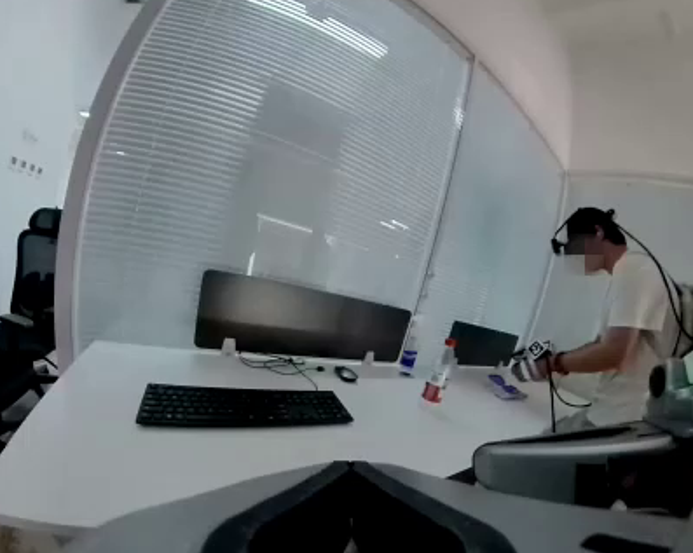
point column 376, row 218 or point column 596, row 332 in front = point column 376, row 218
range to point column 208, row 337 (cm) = 73
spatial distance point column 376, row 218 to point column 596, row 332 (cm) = 174
